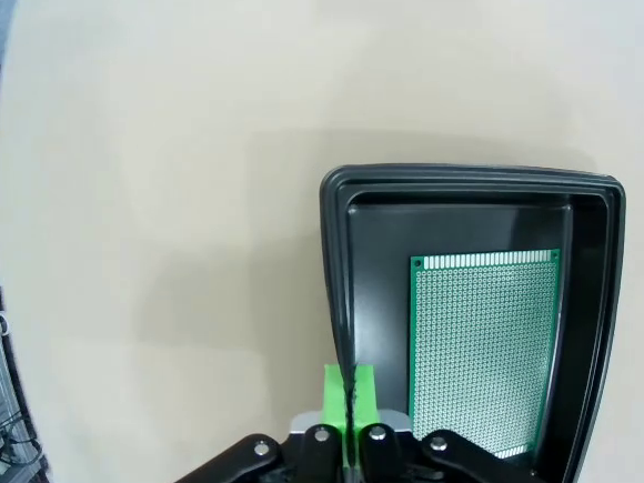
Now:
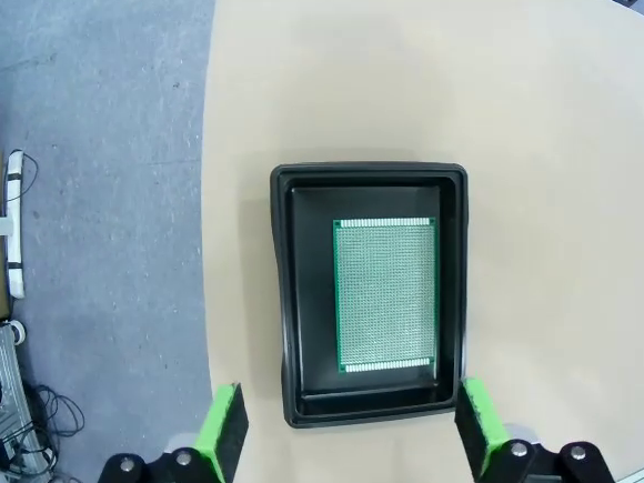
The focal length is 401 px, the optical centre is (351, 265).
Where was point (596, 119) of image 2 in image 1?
[620, 84]
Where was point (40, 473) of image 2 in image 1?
[29, 463]
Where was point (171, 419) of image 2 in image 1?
hidden
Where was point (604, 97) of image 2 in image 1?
[633, 48]
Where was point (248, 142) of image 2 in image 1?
[31, 161]
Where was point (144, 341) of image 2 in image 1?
hidden
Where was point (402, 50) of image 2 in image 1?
out of view
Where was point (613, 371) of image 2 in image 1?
[612, 475]
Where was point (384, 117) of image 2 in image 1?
[205, 96]
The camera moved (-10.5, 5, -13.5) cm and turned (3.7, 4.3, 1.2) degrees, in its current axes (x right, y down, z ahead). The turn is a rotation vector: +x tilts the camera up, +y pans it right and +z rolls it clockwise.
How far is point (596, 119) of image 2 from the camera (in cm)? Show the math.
In image 1: (620, 84)
Lens distortion: too large to triangulate
Depth ≈ 32.6 cm
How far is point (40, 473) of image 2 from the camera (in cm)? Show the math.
In image 1: (29, 463)
Lens distortion: too large to triangulate
Depth ≈ 99.0 cm
